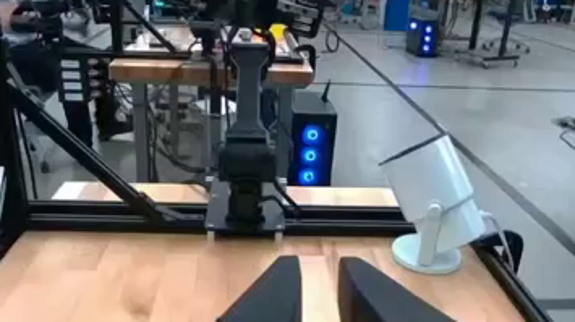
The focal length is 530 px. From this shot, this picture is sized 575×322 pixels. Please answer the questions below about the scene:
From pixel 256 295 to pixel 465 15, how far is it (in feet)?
21.47

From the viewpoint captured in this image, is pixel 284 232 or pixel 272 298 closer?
pixel 272 298

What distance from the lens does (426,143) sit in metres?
0.72

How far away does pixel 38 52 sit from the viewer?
2021mm

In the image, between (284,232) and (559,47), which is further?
(559,47)

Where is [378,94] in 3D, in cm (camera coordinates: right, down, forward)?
(79.4, -58.0, 467.0)

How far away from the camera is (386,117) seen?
4.08 metres

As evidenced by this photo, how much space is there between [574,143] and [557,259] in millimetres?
1849

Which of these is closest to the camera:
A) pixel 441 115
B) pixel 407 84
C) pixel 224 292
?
pixel 224 292

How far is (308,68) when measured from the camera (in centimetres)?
204.8

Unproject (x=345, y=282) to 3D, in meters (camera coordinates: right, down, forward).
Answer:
(0.011, 0.022, 0.095)

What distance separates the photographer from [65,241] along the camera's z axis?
0.79 metres

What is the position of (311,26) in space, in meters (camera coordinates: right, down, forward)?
(0.028, -0.156, 0.623)

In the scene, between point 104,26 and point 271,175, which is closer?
point 271,175

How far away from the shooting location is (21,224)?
0.80 meters

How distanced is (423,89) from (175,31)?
3.05m

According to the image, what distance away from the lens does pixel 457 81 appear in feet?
16.84

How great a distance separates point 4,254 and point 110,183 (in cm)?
18.2

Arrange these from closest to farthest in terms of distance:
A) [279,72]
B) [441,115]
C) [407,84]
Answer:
[279,72] < [441,115] < [407,84]

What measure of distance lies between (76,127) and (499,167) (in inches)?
99.65

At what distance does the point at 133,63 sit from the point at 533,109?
3798 millimetres

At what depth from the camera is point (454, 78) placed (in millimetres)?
5234

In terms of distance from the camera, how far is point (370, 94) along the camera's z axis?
465.7 cm
